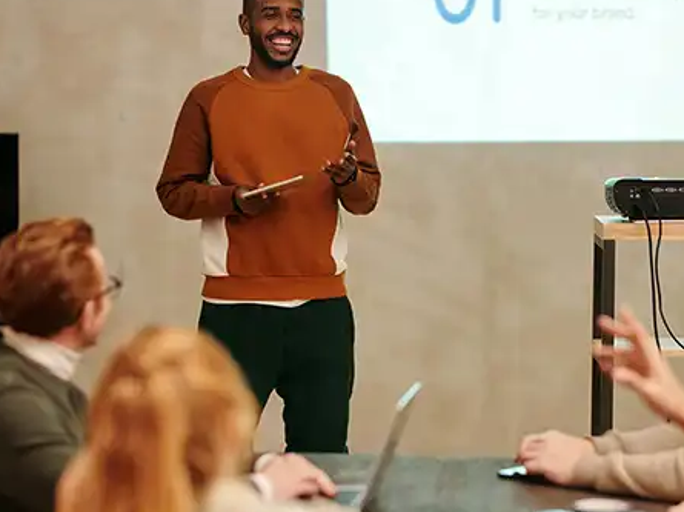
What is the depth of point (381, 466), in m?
5.314
